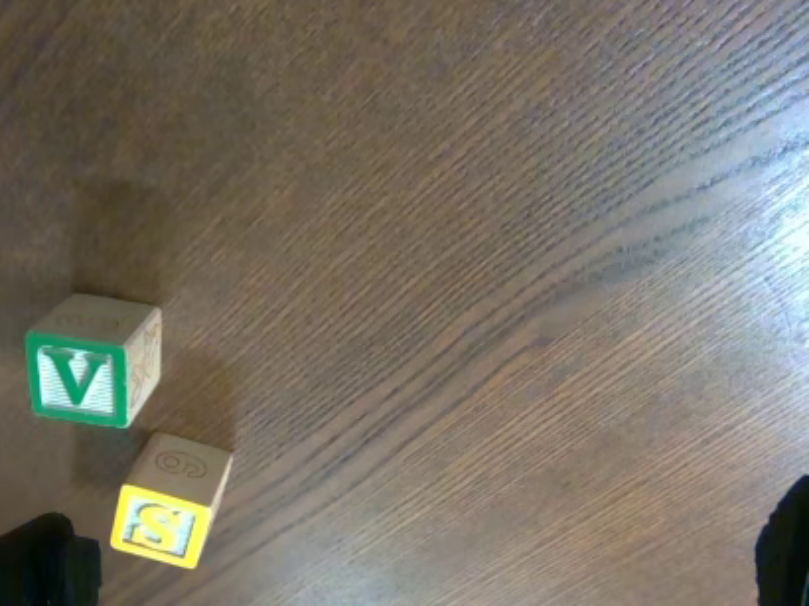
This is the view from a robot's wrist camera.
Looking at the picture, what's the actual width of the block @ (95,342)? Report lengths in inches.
1.5
